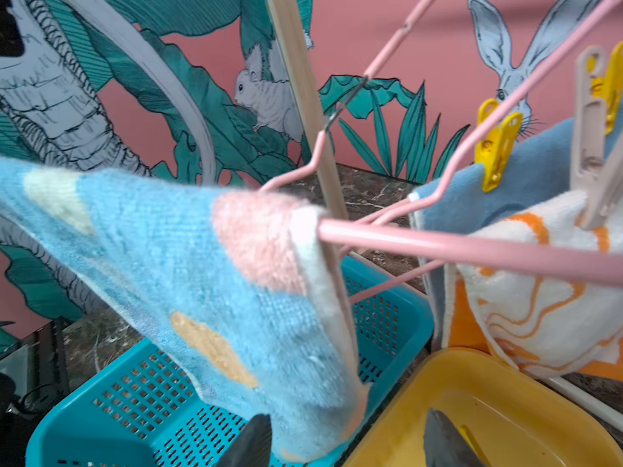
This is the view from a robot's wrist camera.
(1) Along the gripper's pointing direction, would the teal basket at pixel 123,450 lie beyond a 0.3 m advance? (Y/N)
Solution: N.
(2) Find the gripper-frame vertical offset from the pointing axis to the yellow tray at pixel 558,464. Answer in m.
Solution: down: 0.176
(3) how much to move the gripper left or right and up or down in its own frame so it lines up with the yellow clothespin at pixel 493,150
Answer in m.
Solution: right: 0.091; up: 0.067
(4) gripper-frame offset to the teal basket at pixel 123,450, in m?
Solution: left: 0.255; down: 0.239; forward: 0.140
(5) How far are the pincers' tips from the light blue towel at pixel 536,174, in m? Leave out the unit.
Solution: 0.208
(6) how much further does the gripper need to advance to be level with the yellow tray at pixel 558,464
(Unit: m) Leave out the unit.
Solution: 0.093
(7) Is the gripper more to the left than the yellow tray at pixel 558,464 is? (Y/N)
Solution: Y.
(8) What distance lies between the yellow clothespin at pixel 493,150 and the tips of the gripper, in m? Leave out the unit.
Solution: 0.170
